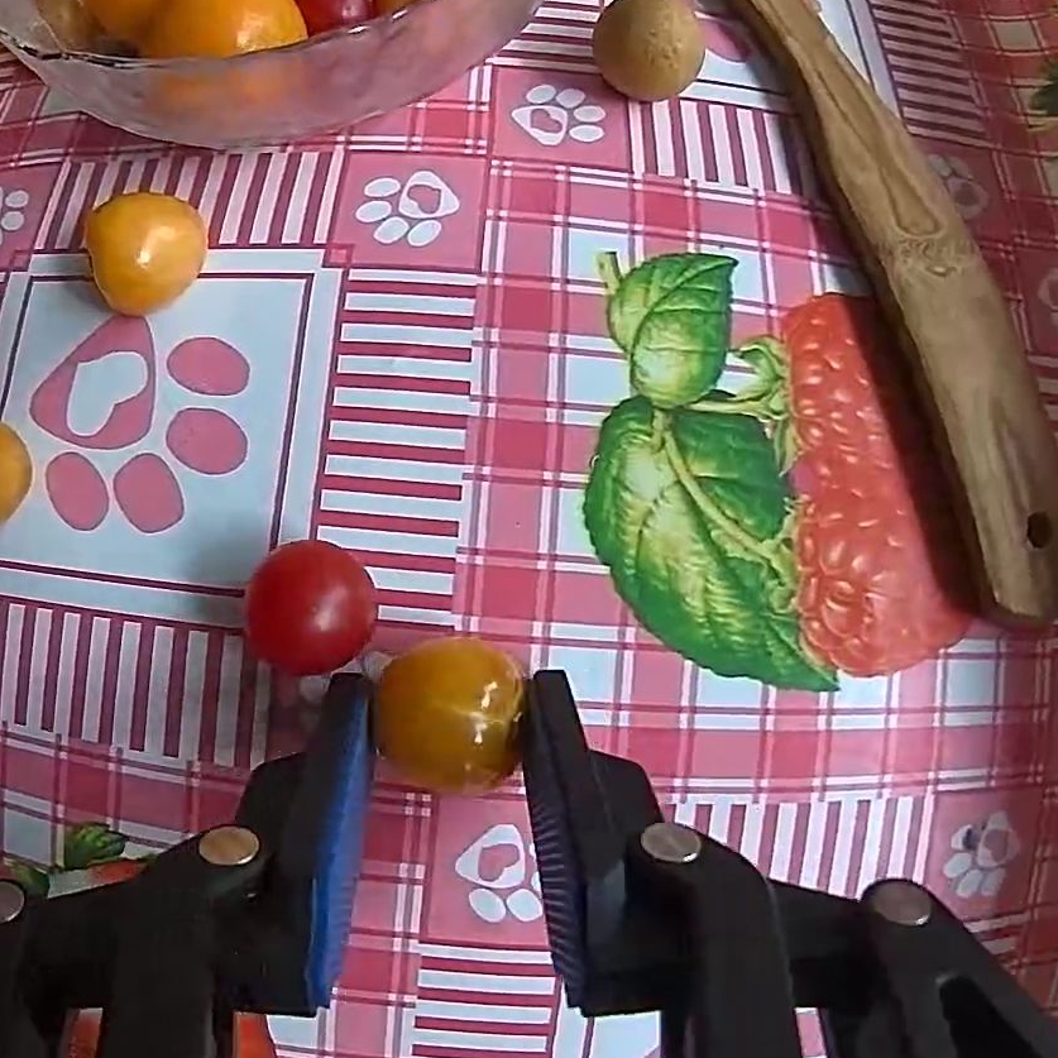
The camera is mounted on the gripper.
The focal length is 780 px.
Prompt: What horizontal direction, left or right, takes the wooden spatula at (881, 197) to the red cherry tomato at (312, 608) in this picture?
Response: Left

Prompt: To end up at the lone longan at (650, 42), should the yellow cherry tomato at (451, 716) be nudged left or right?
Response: Right

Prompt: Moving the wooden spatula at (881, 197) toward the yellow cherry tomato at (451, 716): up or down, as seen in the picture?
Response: Down

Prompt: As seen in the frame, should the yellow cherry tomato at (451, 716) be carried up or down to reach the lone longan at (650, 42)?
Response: Up

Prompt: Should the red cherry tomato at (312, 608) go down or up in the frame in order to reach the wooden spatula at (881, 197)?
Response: Up

